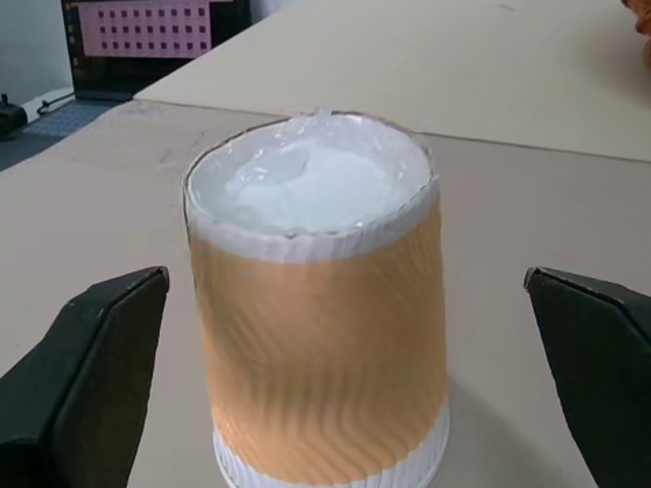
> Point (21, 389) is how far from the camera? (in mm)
Around 61 mm
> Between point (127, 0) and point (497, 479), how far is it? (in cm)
Around 81.0 cm
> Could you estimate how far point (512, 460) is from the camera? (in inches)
Around 5.3 in
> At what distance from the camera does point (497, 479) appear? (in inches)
Around 5.2 in
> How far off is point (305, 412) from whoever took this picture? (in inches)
Around 4.1 in
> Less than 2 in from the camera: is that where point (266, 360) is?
No
